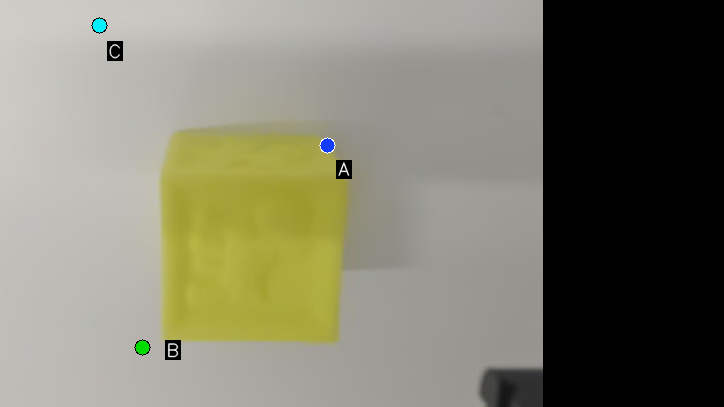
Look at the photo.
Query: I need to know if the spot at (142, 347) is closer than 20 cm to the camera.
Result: Nope
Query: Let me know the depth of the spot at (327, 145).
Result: 22 cm
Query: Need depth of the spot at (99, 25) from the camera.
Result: 22 cm
